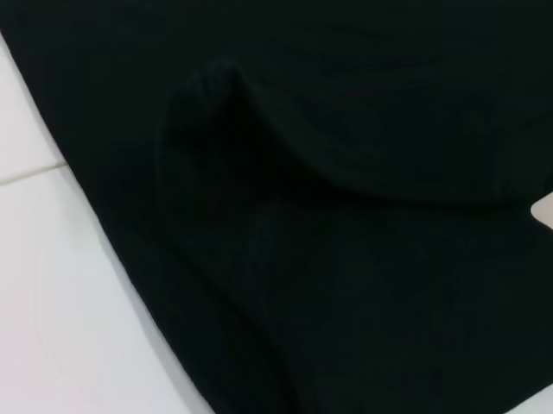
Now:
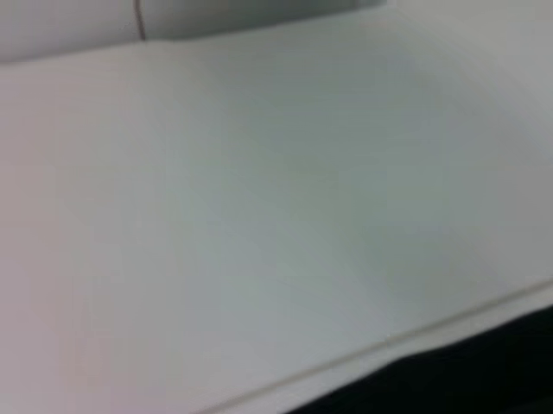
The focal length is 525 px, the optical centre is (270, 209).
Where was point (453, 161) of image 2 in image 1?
out of view
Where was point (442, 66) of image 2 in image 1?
out of view
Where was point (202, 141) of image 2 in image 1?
out of view
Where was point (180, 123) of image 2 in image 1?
out of view
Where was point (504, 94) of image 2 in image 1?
out of view
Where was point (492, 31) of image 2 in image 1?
out of view
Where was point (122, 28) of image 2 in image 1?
out of view
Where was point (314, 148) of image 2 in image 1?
out of view
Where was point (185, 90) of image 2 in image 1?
out of view
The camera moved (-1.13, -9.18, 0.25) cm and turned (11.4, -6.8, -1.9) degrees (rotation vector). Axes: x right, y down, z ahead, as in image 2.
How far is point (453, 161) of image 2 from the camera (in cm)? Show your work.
Match in image 1: out of view, so can't triangulate
Estimated depth ≈ 48.7 cm
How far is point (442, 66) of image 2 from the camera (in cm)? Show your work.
Match in image 1: out of view, so can't triangulate
Estimated depth ≈ 64.6 cm
